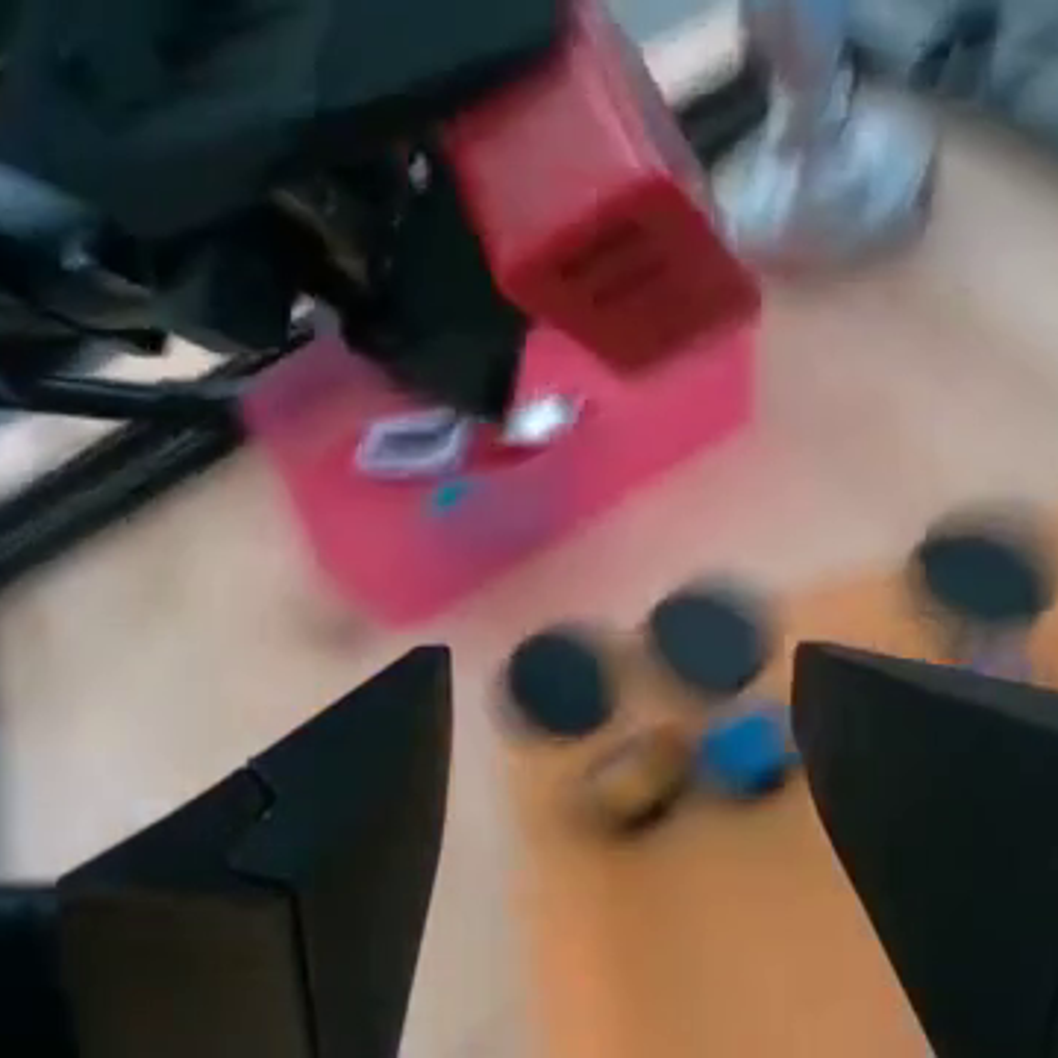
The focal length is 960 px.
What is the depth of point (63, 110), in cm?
13.7
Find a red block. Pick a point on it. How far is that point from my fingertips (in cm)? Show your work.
Where the fingertips would meet: at (636, 686), depth: about 10.9 cm
Red block: at (612, 260), depth: about 13.0 cm
Forward = object depth - fingertip depth = 13.0 - 10.9 = 2.1 cm
Right of the fingertips: about -0.1 cm
Down from the fingertips: about -5.4 cm
Total distance = sqrt(forward^2 + right^2 + down^2) = sqrt(2.1^2 + (-0.1)^2 + (-5.4)^2) = 5.8 cm
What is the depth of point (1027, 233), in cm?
53.1
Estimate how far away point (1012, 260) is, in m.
0.523
